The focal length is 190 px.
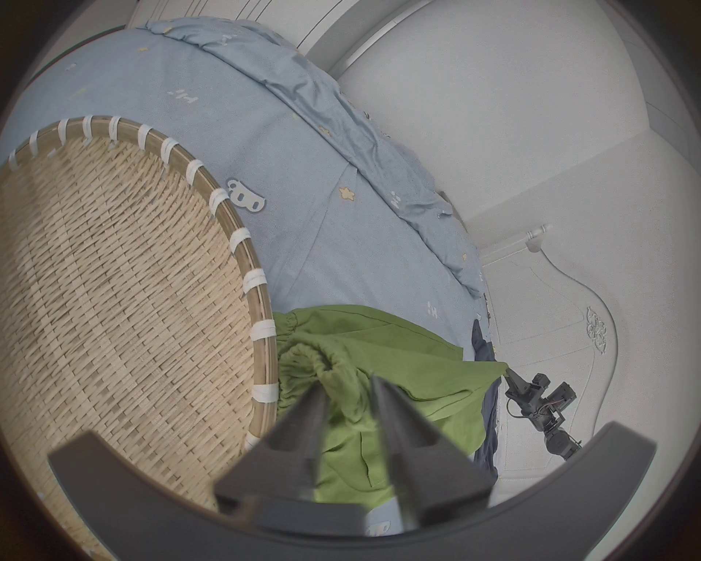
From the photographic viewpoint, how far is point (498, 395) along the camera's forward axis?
2.201 ft

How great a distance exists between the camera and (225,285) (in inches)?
4.45

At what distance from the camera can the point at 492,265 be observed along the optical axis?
1073mm

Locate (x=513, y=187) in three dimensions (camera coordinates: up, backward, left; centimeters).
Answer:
(77.9, -117.0, -136.1)

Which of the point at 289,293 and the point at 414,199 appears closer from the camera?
the point at 289,293

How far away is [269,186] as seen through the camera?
0.694 ft

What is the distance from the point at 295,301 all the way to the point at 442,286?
462mm

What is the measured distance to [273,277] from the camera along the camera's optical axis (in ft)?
0.585

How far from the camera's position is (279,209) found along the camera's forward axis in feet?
0.693

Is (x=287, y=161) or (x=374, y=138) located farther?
(x=374, y=138)

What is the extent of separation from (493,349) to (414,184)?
2.967 feet

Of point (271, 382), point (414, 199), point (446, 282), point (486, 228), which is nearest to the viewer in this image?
point (271, 382)

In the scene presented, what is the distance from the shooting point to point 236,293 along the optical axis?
111mm

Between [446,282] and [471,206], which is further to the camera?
[471,206]

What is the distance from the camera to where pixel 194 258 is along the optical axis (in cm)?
11.1

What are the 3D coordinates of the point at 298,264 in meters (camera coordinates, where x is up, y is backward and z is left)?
(0.018, -0.205, 0.058)

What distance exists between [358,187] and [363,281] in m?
0.218

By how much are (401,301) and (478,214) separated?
1.668m

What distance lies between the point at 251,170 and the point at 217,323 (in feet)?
0.628

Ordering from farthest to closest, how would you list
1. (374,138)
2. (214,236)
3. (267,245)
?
(374,138) → (267,245) → (214,236)

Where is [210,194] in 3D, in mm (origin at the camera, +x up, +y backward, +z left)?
(51, -89, 82)

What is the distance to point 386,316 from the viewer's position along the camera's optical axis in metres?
0.258

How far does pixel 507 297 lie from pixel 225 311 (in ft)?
4.188
